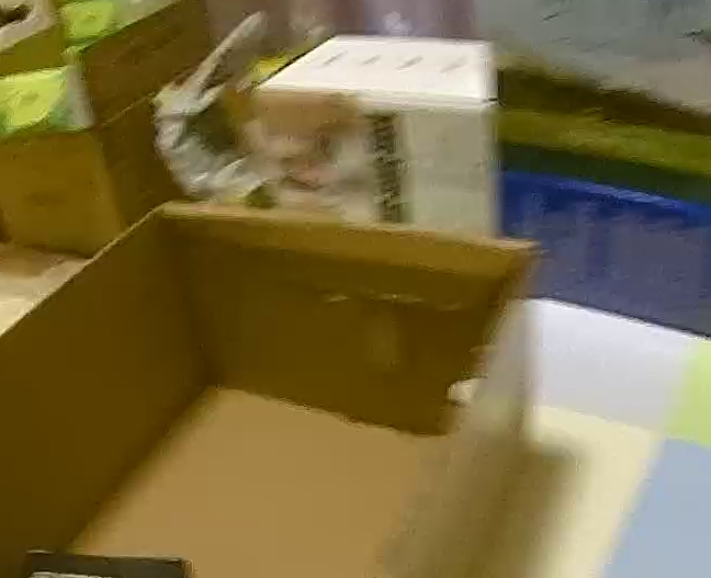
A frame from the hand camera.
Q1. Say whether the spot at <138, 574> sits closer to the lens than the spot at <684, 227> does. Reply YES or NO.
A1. YES

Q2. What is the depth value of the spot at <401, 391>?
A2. The depth is 44.1 cm.

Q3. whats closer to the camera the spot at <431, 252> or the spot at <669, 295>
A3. That would be the spot at <431, 252>.

